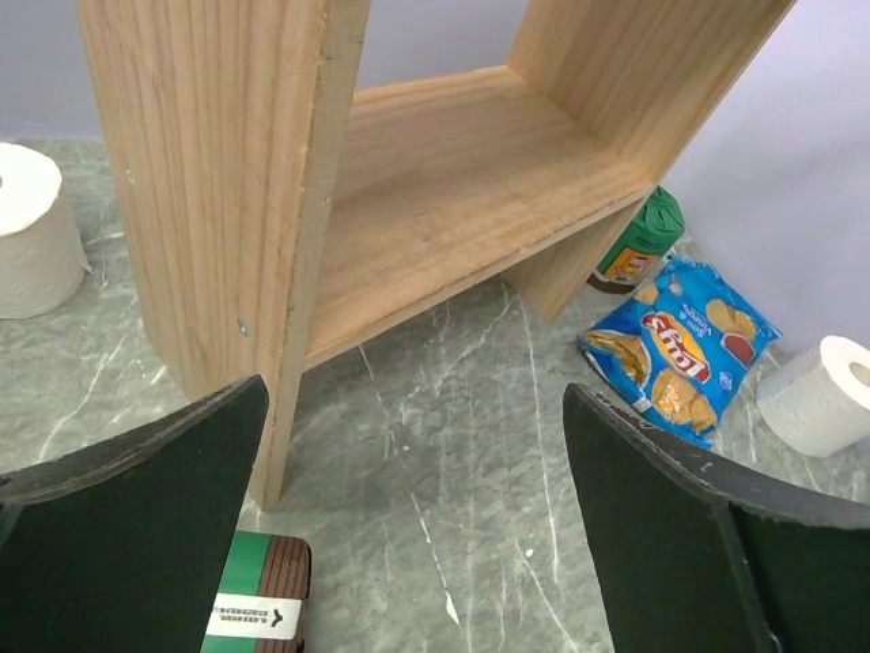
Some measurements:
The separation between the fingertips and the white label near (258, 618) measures 8.4 in.
